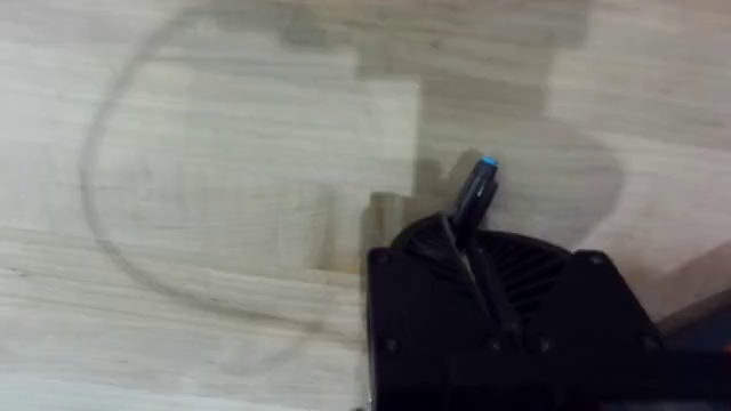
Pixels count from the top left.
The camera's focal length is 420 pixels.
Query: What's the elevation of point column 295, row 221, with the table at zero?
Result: 0.0 inches
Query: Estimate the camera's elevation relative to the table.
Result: 7.8 inches
